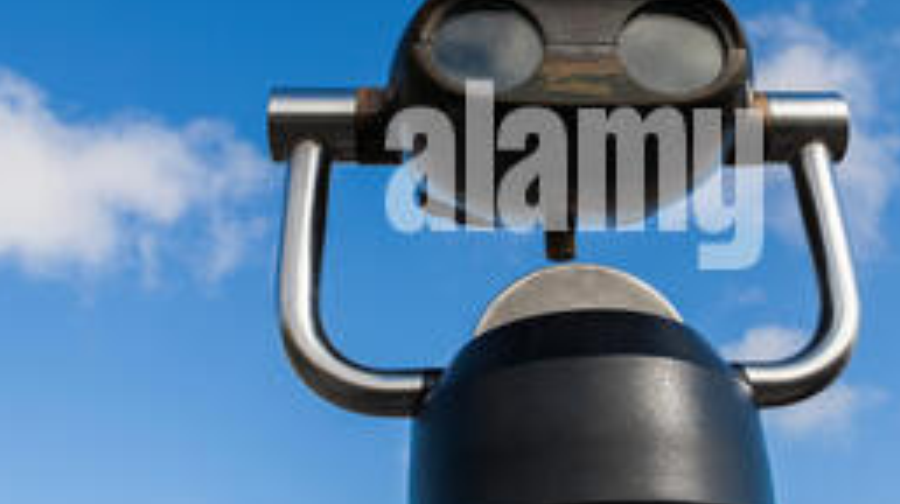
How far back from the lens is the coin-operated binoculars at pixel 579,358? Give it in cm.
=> 126
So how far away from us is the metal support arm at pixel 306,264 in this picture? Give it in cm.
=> 141
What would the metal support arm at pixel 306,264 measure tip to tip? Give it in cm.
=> 33
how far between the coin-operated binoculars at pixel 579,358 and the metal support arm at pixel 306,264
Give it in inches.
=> 13
